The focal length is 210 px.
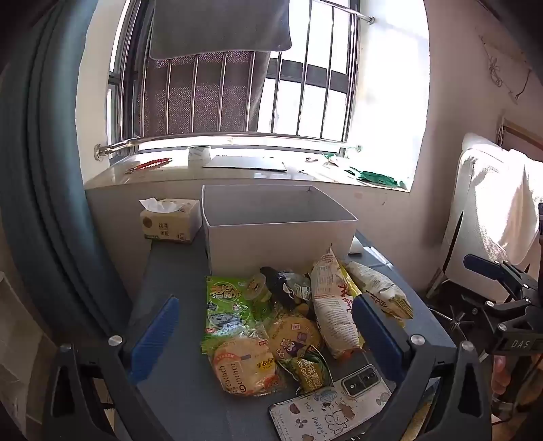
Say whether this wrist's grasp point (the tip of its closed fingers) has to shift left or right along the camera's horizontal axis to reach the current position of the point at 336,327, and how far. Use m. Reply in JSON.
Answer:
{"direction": "right", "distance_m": 0.085}

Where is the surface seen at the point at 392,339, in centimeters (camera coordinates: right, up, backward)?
(4.9, -4.1, -6.4)

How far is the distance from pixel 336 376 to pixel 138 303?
0.341 metres

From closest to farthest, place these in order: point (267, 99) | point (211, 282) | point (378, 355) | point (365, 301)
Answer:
point (378, 355) < point (365, 301) < point (211, 282) < point (267, 99)

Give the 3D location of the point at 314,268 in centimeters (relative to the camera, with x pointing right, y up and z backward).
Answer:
(7.0, -5.0, -30.3)

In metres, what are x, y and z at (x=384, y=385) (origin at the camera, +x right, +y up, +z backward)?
(0.164, -0.212, -0.202)

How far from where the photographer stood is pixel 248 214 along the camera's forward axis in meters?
0.544

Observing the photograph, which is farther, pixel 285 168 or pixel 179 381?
pixel 285 168

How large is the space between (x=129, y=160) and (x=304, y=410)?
1064mm

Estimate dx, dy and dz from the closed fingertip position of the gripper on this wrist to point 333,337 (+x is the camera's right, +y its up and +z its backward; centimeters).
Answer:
(8.2, -9.2, -9.7)

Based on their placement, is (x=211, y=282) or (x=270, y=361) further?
(x=211, y=282)

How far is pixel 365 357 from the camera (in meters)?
0.256

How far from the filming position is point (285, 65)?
29.40 inches

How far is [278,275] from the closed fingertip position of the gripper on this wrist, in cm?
17.7

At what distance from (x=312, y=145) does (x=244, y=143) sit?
0.387m

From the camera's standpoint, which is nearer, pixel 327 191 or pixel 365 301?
pixel 365 301

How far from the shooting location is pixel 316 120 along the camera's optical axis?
3.005 ft

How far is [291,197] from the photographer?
0.551 m

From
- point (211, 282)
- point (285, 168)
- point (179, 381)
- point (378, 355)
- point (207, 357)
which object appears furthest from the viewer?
point (285, 168)

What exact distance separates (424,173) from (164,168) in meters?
1.004

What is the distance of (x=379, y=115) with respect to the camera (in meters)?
0.790

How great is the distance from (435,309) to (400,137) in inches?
45.49

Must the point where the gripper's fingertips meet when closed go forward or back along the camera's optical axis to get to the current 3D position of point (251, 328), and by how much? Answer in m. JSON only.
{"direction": "forward", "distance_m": 0.123}

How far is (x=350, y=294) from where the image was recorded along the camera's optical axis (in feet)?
0.921

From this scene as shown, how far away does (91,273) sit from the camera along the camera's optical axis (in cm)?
46.7

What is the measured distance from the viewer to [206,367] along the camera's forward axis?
9.14 inches

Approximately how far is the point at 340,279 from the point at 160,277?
33.0cm
